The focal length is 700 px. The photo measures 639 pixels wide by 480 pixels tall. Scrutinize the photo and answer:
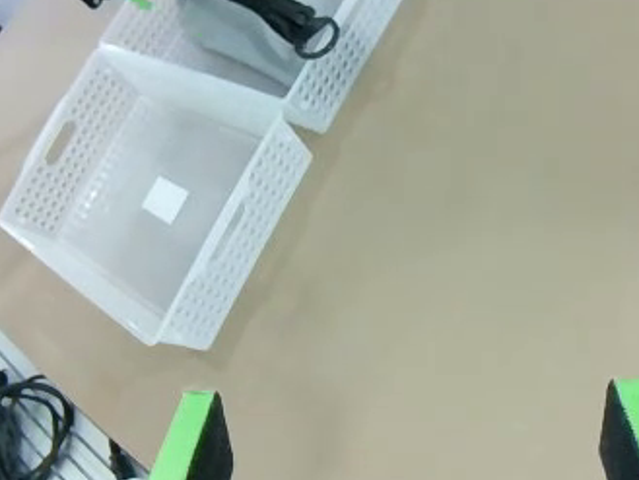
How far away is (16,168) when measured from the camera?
846 millimetres

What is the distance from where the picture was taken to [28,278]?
29.77 inches

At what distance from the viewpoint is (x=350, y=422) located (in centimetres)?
51.1

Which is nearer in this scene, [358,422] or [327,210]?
[358,422]

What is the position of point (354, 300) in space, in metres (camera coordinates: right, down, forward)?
(0.027, 0.047, 0.545)

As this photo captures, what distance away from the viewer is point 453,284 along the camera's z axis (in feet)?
1.666

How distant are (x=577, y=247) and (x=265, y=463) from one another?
0.945 feet

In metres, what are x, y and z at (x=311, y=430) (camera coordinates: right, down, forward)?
(-0.008, 0.145, 0.525)

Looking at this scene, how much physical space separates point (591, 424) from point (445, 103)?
0.923 feet

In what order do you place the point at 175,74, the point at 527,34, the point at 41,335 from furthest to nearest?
the point at 41,335
the point at 175,74
the point at 527,34

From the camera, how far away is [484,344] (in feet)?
1.582

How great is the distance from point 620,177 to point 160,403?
1.392ft

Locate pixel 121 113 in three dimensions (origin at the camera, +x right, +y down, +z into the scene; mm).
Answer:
(-220, -136, 750)

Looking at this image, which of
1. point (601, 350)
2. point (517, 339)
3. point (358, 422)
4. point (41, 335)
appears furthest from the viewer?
point (41, 335)

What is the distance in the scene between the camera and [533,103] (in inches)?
20.65

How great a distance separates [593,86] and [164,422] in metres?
0.453

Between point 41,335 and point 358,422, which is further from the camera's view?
point 41,335

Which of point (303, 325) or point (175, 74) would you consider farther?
point (175, 74)

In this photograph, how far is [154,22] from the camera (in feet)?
2.445

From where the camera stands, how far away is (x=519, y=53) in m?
0.547

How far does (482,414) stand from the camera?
466 mm

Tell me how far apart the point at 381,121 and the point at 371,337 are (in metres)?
0.185

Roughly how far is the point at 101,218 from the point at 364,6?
34.9cm
